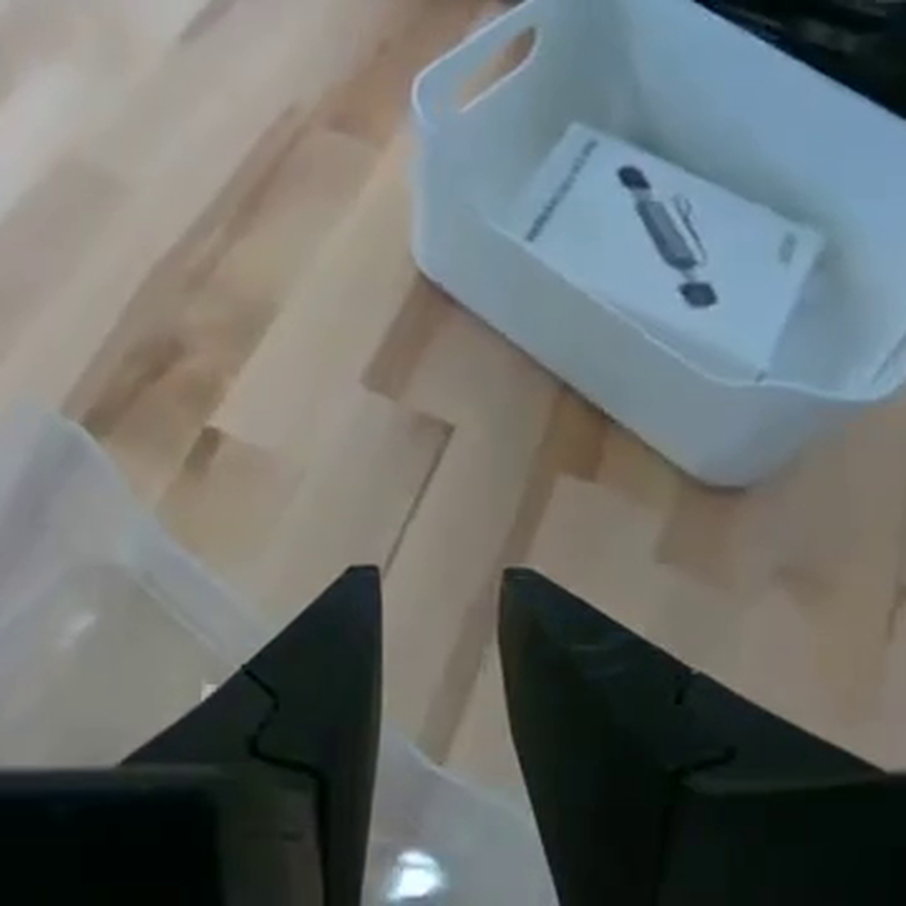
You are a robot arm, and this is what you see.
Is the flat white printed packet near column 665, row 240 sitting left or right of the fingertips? Right
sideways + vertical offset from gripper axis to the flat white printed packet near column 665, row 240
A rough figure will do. Right 11 cm / up 3 cm
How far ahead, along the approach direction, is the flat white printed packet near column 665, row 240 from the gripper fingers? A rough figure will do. 25 cm
